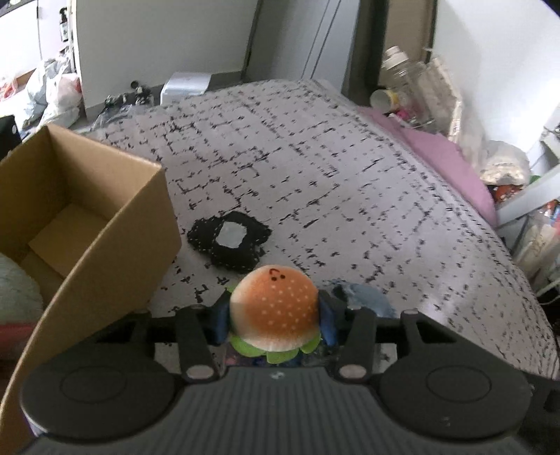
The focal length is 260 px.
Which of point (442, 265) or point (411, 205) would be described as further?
point (411, 205)

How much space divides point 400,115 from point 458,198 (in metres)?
0.306

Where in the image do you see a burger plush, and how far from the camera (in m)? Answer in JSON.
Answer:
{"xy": [276, 301], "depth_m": 0.112}

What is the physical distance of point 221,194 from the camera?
257 mm

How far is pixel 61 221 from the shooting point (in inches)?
7.53

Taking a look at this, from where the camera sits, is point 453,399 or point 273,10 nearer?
point 453,399

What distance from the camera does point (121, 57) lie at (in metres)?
0.803

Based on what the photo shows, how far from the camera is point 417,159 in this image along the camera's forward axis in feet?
1.195

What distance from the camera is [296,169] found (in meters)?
0.294

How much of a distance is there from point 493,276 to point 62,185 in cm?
52.9

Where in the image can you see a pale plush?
(14,290)

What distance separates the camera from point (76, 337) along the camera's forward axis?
0.094 m

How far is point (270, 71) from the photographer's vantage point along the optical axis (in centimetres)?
118.3

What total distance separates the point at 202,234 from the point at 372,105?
553mm

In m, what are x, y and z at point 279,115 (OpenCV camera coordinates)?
(0.004, -0.169, 0.347)

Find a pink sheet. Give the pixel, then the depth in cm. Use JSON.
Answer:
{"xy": [441, 154], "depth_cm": 42.0}

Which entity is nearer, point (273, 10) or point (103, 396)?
point (103, 396)

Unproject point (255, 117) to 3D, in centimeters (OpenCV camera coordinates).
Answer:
(-2.9, -15.9, 33.4)

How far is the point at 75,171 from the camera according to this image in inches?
6.63

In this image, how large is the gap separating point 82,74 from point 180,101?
3.107ft

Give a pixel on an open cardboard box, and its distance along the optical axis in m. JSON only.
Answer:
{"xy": [115, 224], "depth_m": 0.110}

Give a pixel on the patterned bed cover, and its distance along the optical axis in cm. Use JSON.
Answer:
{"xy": [315, 168], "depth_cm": 30.1}
